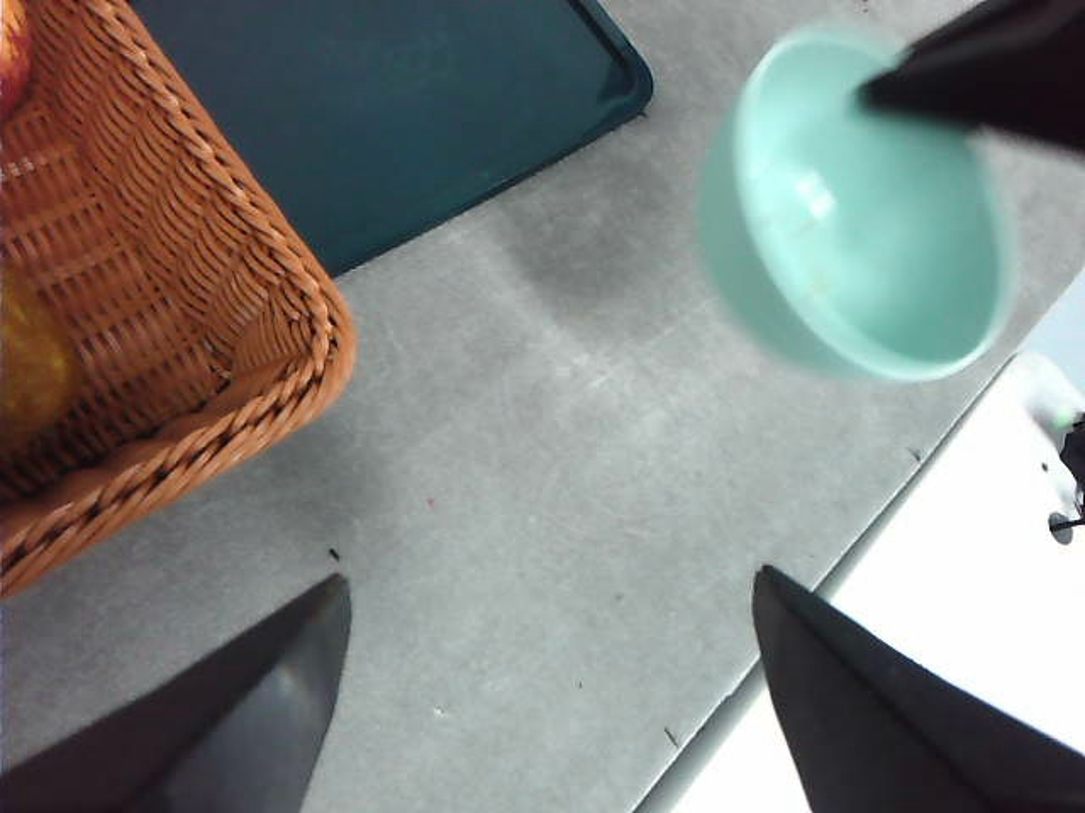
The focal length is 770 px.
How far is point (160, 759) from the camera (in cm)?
7.4
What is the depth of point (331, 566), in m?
0.297
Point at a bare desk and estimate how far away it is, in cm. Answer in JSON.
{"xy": [560, 510], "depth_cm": 34.2}
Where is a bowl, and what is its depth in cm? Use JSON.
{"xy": [856, 204], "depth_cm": 29.6}
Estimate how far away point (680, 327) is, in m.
0.403
